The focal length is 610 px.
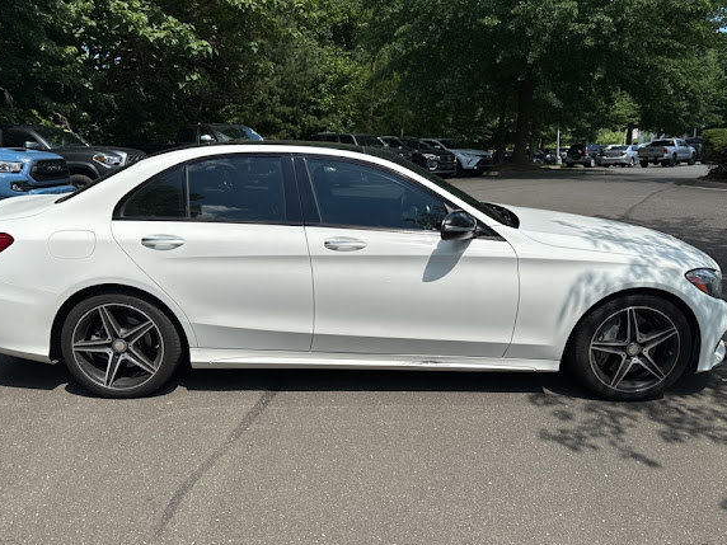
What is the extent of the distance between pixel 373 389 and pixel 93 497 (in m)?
1.81

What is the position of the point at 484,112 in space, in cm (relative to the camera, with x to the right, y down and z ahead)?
(726, -959, 3655)

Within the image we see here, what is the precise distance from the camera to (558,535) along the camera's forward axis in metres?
2.62

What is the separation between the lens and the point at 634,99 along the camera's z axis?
26.6m

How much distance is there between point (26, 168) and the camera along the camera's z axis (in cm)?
889

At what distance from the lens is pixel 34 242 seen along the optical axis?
364cm

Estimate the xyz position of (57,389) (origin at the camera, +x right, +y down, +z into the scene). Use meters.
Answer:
(-1.98, 0.76, 3.91)

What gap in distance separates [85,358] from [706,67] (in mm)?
42624

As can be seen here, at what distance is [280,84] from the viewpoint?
1159 inches

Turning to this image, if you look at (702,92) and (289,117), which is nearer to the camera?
(289,117)

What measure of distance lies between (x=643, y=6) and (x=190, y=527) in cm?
2310

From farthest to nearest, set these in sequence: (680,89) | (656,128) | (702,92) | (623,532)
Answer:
(656,128) → (702,92) → (680,89) → (623,532)

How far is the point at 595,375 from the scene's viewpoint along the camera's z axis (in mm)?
3833

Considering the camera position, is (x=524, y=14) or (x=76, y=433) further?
(x=524, y=14)

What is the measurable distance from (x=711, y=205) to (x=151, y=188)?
13.3 m

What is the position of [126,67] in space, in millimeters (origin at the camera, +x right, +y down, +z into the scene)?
(-7724, -6665, 19597)

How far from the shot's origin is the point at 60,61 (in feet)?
49.3

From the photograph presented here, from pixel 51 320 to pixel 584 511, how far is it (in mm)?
3128

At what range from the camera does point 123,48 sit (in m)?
18.7

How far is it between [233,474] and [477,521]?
3.89 feet

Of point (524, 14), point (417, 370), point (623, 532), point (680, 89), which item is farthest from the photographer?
point (680, 89)

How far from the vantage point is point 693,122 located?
61236mm

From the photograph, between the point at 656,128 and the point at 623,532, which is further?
the point at 656,128
